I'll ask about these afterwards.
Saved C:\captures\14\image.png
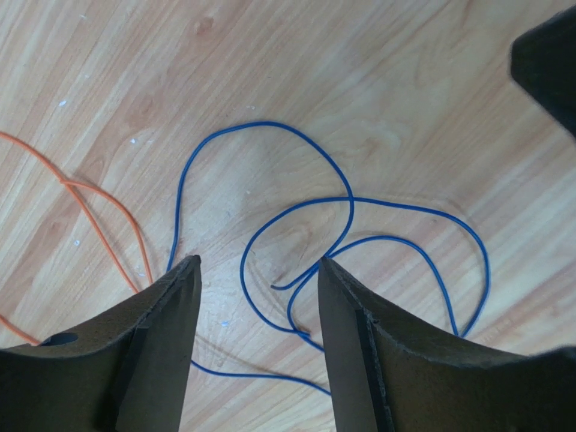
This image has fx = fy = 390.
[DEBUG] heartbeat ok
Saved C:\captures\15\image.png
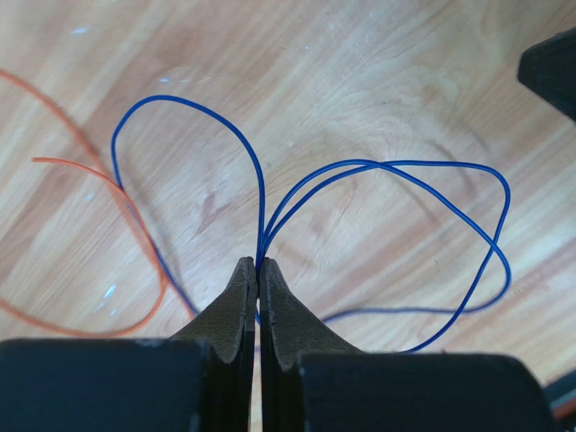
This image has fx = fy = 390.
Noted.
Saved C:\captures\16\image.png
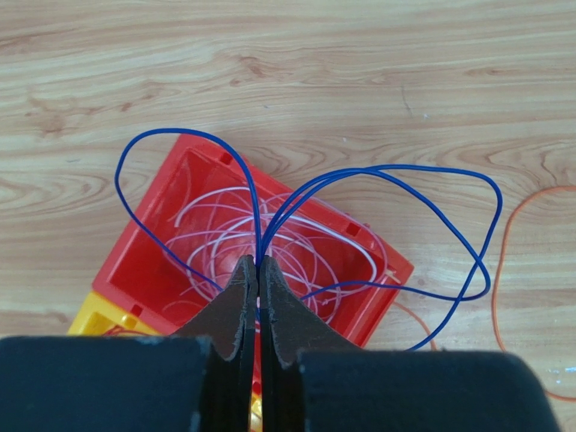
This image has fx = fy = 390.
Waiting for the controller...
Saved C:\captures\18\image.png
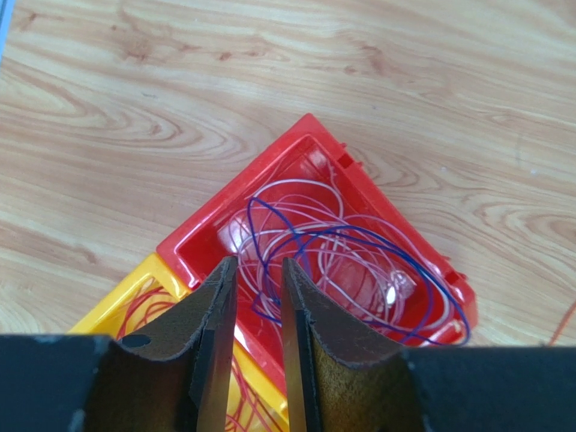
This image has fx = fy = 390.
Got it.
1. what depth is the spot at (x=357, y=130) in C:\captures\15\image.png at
Depth: 18 cm.
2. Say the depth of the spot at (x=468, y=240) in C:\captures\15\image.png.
Around 19 cm.
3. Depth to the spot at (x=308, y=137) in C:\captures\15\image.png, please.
I'd say 18 cm.
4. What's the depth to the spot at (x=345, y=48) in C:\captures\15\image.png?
Estimated at 16 cm.
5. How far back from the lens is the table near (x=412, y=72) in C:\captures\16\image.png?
32 cm.
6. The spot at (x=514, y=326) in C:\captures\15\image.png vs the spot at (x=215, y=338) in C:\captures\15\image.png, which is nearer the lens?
the spot at (x=215, y=338) in C:\captures\15\image.png
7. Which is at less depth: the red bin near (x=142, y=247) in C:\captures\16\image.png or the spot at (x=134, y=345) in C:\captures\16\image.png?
That would be the spot at (x=134, y=345) in C:\captures\16\image.png.
